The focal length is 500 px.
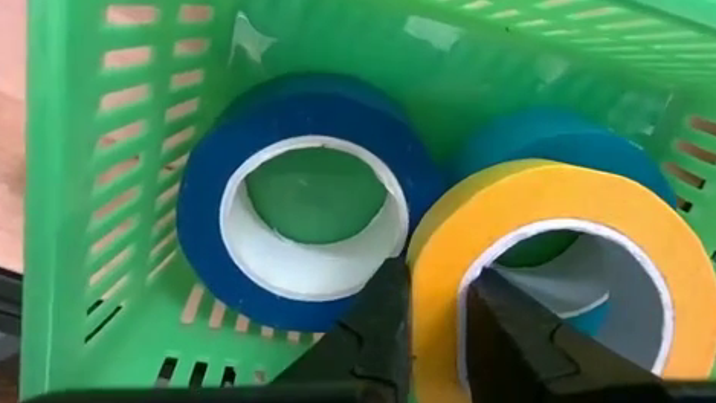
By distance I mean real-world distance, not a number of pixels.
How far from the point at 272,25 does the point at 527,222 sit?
88mm

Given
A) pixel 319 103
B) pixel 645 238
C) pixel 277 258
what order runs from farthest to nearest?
pixel 277 258 > pixel 319 103 > pixel 645 238

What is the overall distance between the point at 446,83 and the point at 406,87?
0.039 feet

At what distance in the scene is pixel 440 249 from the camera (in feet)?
0.289

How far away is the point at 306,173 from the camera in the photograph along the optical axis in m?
0.153

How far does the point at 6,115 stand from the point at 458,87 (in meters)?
0.130

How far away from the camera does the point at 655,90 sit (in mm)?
148

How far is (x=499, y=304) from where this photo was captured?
79mm

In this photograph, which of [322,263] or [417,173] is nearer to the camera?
[417,173]

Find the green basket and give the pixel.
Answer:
[124,86]

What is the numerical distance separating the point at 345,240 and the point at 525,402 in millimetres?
103

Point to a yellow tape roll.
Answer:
(565, 223)

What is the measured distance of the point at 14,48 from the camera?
0.453ft

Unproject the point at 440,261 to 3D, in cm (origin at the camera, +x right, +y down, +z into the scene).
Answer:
(1.5, 1.1, 8.8)

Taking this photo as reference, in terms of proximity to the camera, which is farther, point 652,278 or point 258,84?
point 258,84

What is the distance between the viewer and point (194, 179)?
0.131 m

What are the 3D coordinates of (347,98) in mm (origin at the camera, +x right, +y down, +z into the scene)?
(-2, -26, 125)

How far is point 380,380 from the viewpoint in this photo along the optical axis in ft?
0.194

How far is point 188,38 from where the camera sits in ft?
0.414
